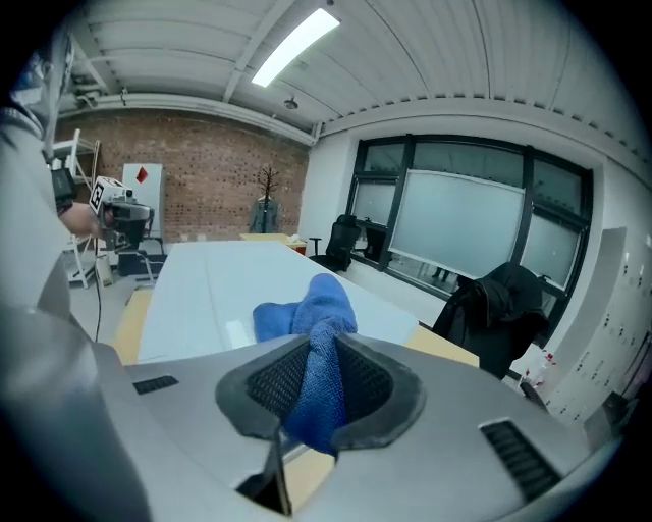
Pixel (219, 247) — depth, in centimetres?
33.1 centimetres
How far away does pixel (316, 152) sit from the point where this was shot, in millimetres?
2937 millimetres
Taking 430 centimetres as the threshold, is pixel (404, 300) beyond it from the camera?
no
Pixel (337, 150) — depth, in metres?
2.525 metres
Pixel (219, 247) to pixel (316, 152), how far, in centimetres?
347.2 centimetres
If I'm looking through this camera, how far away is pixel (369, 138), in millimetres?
2315 millimetres
